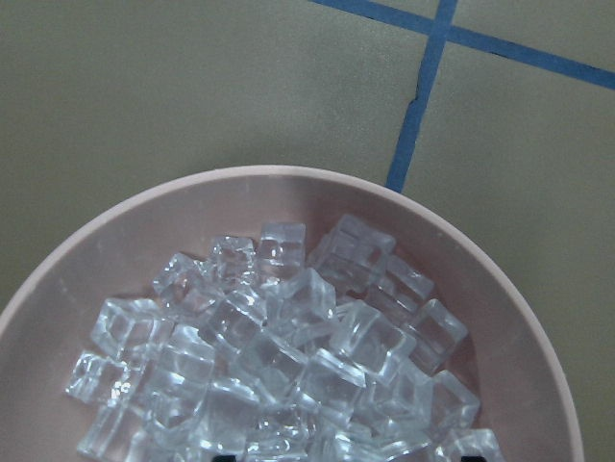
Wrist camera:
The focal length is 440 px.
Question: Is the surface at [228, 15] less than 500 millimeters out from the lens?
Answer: yes

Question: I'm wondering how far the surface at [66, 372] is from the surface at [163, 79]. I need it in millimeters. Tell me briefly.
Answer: The distance of the surface at [163, 79] from the surface at [66, 372] is about 162 millimeters.

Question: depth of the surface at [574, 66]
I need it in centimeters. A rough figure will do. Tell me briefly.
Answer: The depth of the surface at [574, 66] is 26 centimeters.

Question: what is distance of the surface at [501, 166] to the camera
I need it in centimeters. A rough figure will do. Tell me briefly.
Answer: From where the picture was taken, the surface at [501, 166] is about 25 centimeters away.

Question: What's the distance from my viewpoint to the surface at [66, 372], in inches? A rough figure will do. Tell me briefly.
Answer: The depth of the surface at [66, 372] is 7 inches.

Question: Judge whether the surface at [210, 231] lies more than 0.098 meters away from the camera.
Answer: yes

